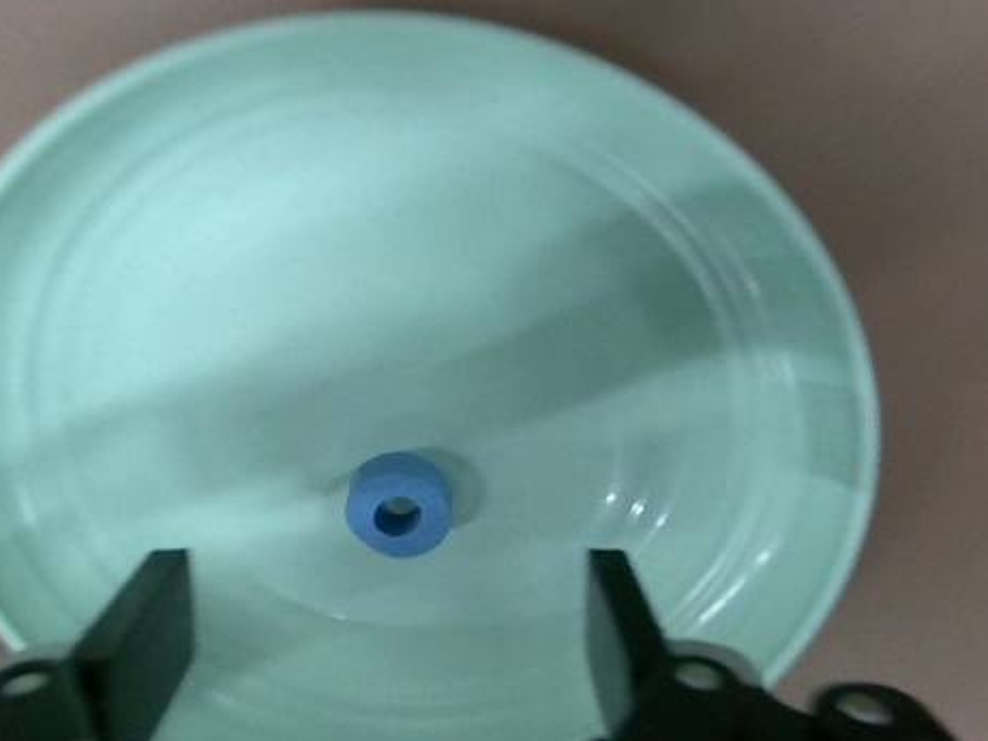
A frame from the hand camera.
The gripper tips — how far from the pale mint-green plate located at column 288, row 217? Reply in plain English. About 0.076 m from the pale mint-green plate.
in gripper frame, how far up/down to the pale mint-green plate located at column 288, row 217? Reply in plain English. The gripper should go 0.071 m up.
